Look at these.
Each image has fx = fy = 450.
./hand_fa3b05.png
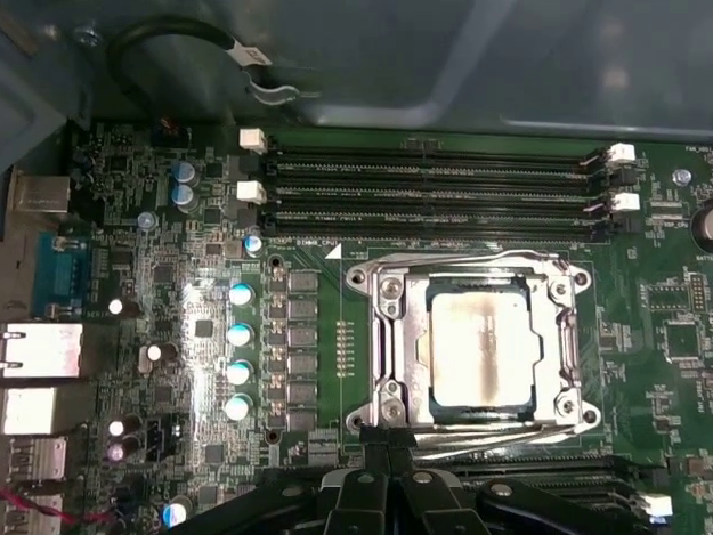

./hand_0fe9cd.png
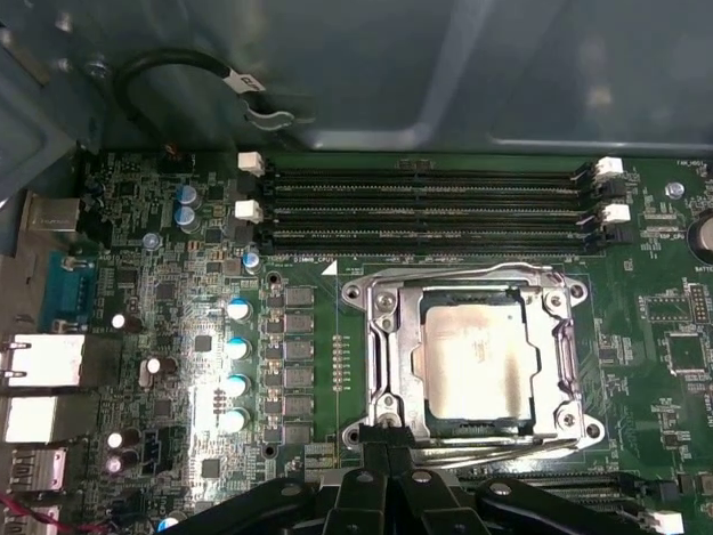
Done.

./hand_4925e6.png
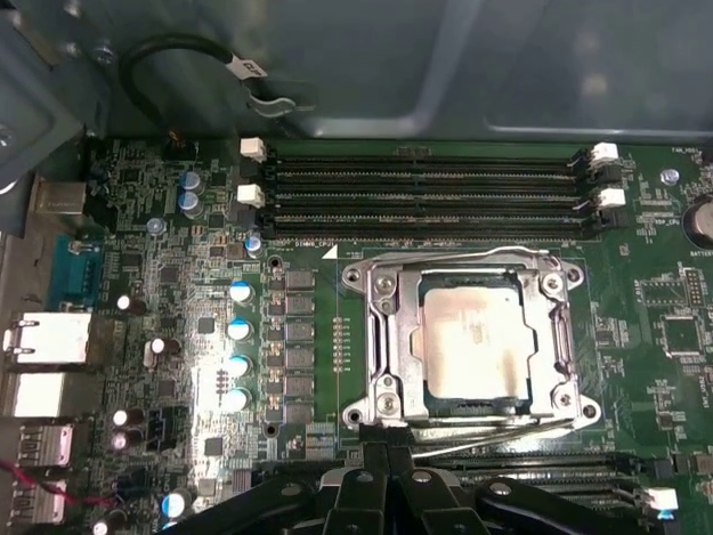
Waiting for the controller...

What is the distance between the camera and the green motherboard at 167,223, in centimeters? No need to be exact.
Around 19 cm.
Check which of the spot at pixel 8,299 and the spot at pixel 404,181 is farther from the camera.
The spot at pixel 404,181 is more distant.
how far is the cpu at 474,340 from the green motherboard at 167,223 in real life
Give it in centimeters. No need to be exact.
Somewhere around 14 cm.
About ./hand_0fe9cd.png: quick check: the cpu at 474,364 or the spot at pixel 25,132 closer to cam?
The spot at pixel 25,132 is the nearer one.
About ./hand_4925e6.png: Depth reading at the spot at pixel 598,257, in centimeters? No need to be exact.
The depth is 20 cm.
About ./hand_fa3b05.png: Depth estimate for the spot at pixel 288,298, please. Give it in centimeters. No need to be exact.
Maybe 18 cm.
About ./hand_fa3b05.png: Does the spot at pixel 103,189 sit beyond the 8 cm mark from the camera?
Yes
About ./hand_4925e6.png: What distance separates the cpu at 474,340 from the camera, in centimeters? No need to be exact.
The depth is 18 cm.
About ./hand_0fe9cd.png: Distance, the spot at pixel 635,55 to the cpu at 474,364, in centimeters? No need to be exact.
12 cm or so.
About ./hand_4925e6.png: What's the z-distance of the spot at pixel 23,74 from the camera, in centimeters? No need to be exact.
It's 12 cm away.
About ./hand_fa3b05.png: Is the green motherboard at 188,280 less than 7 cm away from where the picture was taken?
No
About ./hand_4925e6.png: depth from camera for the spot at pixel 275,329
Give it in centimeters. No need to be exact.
That's 18 cm.
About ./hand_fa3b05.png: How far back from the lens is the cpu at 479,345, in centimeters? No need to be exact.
The cpu at 479,345 sits about 17 cm away.
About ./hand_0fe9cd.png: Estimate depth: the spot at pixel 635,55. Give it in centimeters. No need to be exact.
15 cm, roughly.
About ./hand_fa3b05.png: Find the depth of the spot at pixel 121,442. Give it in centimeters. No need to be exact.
That's 16 cm.
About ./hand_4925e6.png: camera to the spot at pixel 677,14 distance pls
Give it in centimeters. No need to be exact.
The spot at pixel 677,14 sits about 14 cm away.
